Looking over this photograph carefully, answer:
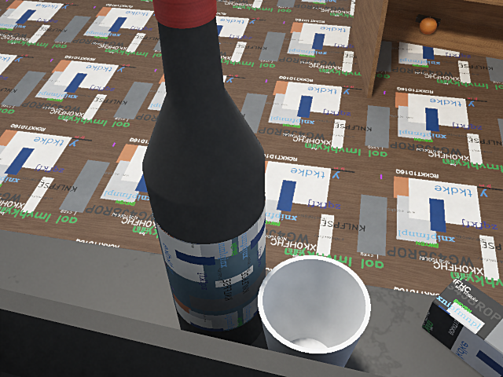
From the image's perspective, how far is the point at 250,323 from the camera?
41.7cm

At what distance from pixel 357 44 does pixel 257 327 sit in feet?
5.332

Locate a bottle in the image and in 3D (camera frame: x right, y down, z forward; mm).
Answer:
(206, 182), at (-25, -3, 295)

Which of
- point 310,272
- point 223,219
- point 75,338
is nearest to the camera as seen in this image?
point 223,219

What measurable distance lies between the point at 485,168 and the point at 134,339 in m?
1.399

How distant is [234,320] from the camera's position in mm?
399

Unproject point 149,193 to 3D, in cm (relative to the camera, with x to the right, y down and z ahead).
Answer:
(-6.2, 0.3, 31.9)

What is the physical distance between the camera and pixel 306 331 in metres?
0.433

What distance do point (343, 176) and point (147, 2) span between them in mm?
1254

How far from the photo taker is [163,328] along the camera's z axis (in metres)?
0.321

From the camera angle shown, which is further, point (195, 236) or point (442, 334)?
point (442, 334)

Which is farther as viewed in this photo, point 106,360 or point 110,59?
point 110,59

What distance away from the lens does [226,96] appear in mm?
290

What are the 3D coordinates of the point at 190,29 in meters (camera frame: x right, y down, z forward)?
(-0.028, -0.074, 0.247)

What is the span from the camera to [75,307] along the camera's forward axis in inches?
13.07

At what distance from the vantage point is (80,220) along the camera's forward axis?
55.07 inches

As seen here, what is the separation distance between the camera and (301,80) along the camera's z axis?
1810 millimetres

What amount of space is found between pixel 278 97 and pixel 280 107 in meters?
0.055
